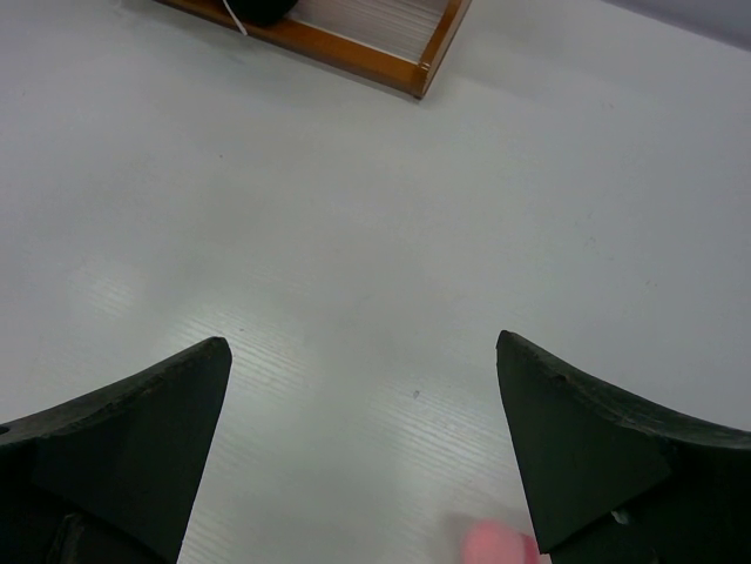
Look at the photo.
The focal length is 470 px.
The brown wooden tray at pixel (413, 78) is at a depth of 40.6cm.
